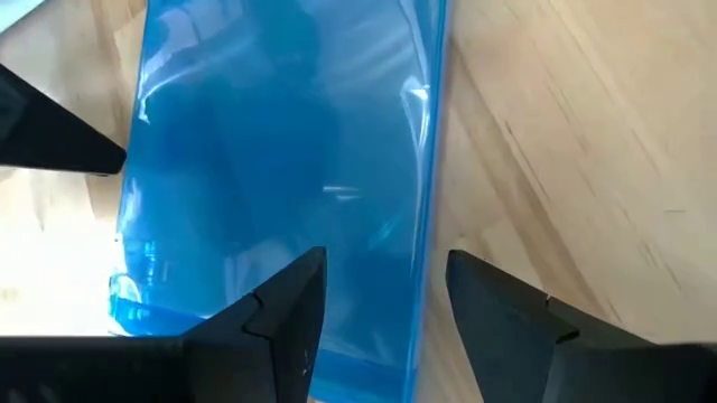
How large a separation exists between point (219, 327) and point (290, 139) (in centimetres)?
10.8

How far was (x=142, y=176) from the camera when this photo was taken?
0.184 metres

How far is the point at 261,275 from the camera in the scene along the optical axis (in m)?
0.157

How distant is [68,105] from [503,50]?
0.255 m

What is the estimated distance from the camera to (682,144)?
0.111m

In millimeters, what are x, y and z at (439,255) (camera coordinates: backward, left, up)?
(-133, -29, -18)

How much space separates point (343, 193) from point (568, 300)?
0.288 ft

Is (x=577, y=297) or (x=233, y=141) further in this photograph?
(x=233, y=141)

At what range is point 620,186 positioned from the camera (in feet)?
0.378

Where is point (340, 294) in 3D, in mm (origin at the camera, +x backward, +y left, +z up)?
(-143, 8, -35)

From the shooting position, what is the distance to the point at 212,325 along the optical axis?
0.063 m

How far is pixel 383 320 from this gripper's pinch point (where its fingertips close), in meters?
0.036

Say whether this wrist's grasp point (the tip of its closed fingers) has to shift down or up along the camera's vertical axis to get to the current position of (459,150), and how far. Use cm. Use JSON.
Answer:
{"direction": "up", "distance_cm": 4.0}

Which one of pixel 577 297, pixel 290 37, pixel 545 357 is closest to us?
pixel 545 357

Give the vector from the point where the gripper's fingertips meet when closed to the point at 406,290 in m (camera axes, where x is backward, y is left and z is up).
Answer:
(-0.025, -0.006, -0.012)

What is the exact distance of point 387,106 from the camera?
144 millimetres

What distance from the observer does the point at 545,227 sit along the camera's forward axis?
0.122 meters

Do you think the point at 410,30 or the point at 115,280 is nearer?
the point at 410,30

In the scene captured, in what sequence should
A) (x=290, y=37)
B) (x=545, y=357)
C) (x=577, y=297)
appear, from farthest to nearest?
(x=290, y=37)
(x=577, y=297)
(x=545, y=357)

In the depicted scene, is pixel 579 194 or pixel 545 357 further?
pixel 579 194

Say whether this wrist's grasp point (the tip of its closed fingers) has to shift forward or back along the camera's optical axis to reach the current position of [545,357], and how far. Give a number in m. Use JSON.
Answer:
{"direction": "back", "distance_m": 0.049}

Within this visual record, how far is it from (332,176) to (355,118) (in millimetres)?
26

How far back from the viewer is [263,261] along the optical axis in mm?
157

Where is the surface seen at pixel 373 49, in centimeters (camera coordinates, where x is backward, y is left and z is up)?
(-14.7, -0.5, 6.3)

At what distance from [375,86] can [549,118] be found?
0.065 m

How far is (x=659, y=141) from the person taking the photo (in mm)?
113

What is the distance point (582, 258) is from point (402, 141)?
74mm
